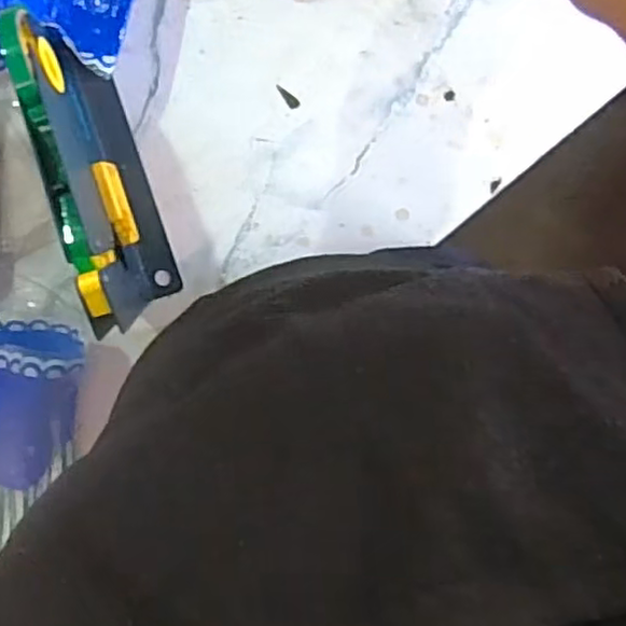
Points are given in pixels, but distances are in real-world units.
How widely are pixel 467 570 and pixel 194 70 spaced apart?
17.29 inches

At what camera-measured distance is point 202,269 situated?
1.820ft

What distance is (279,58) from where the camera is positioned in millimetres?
539

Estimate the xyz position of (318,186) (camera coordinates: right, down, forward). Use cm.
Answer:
(0.1, -10.0, 55.8)

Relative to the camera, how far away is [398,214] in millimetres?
563

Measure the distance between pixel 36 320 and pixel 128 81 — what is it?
0.661ft

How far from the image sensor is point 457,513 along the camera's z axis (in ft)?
0.666

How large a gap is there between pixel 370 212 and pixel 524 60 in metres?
0.159

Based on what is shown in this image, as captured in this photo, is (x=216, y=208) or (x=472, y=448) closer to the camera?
(x=472, y=448)

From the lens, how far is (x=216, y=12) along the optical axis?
0.528 metres

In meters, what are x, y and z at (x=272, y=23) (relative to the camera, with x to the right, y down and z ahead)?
(-0.032, -0.227, 0.534)

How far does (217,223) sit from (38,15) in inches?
8.20

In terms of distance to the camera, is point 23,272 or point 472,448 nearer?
point 472,448

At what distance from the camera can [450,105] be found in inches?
21.91

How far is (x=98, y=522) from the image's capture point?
9.40 inches

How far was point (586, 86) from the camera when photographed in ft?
1.834

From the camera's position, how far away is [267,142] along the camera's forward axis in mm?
547

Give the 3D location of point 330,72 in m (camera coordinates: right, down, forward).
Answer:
(0.012, -0.187, 0.544)

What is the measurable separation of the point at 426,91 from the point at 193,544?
16.76 inches

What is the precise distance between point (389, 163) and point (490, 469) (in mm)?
382
